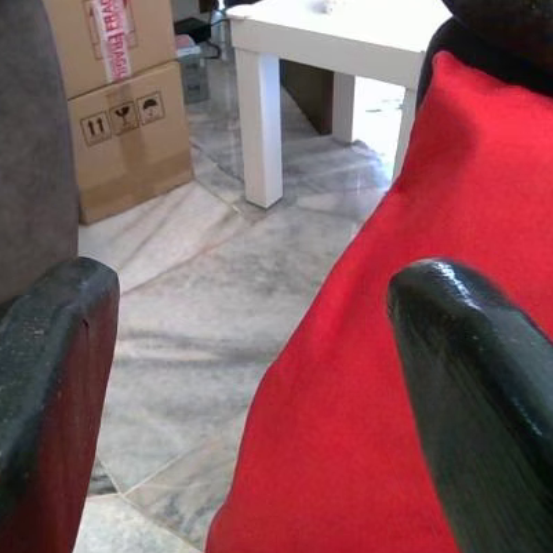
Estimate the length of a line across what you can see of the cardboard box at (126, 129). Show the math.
Actual size ≈ 21.6 cm
Edge pixels: (120, 83), (138, 203)
Apparent size = √((138 - 120)² + (203 - 83)²) = 121 px
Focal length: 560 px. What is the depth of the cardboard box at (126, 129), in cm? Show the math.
Distance = focal length × actual size / apparent size = 560 × 21.6 / 121 = 100.0 cm
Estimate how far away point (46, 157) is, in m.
0.68
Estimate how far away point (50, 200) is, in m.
0.71
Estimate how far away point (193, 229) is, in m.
0.95
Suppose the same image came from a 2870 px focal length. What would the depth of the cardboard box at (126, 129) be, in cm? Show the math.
Distance = focal length × actual size / apparent size = 2870 × 21.6 / 121 = 512.3 cm
